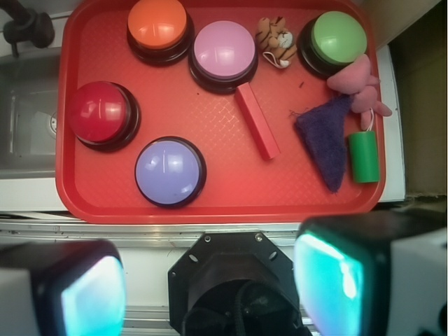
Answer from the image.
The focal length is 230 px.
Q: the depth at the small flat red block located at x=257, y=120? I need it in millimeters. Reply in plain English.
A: The camera sees the small flat red block located at x=257, y=120 at a depth of 260 millimeters.
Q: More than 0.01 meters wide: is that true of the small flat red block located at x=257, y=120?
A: yes
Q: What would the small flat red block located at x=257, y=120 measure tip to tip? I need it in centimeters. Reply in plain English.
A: Lengthwise, the small flat red block located at x=257, y=120 comes in at around 9.0 centimeters.
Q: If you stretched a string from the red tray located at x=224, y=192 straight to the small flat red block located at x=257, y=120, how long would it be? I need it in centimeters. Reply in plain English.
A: The distance separating the red tray located at x=224, y=192 and the small flat red block located at x=257, y=120 is roughly 9.4 centimeters.
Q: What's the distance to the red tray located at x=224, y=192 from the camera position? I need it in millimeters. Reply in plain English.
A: In this image, the depth of the red tray located at x=224, y=192 is roughly 287 millimeters.
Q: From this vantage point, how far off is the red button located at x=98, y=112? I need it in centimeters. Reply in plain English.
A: From where the picture was taken, the red button located at x=98, y=112 is about 25.6 centimeters away.
